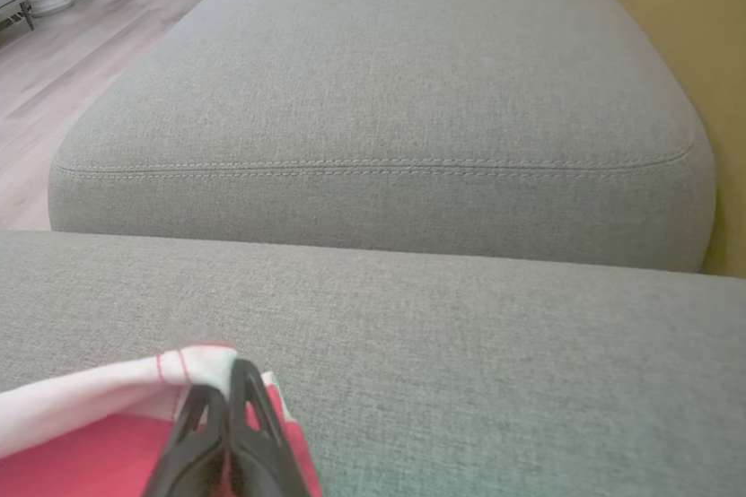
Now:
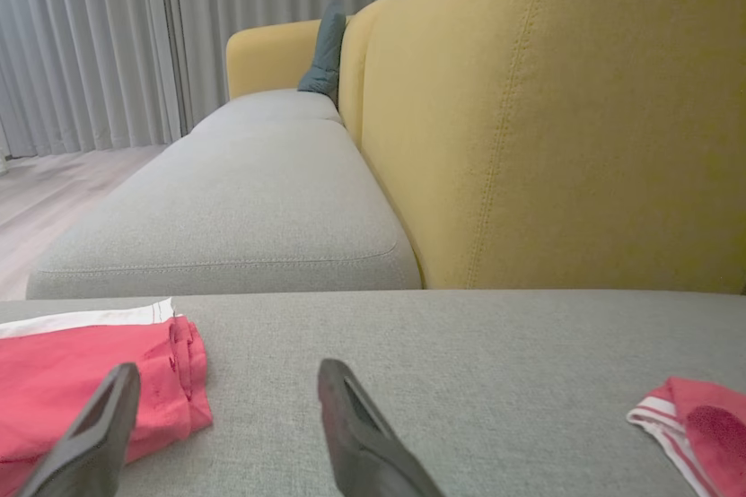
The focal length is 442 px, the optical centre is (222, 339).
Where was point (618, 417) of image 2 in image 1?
out of view
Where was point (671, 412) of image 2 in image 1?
out of view
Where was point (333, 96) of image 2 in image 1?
out of view
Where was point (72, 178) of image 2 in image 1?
[144, 8]
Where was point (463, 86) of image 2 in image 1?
out of view
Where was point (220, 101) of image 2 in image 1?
out of view
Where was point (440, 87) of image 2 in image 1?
out of view
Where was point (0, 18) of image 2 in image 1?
out of view
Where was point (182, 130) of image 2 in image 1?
out of view
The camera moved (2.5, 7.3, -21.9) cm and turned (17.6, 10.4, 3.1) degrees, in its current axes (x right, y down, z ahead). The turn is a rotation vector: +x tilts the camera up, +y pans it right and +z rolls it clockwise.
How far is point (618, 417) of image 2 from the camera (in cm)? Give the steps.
Match in image 1: out of view, so can't triangulate
Depth ≈ 22.3 cm
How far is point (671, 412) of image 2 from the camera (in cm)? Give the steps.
Match in image 1: out of view, so can't triangulate
Depth ≈ 21.1 cm
